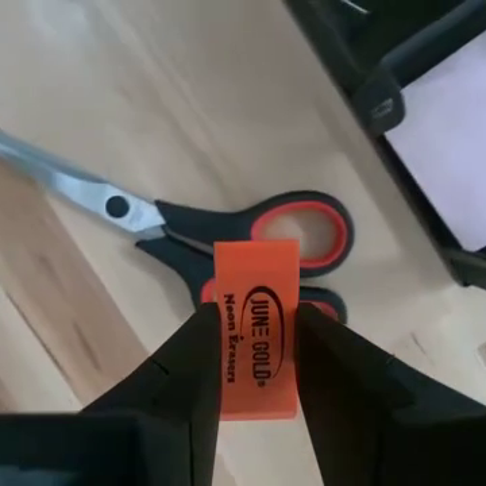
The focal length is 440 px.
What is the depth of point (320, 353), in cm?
8.2
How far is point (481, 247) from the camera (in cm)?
18.0
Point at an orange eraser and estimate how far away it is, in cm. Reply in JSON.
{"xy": [254, 335], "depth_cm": 9.7}
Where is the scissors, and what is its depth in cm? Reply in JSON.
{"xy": [186, 231], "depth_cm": 19.6}
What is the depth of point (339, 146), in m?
0.195
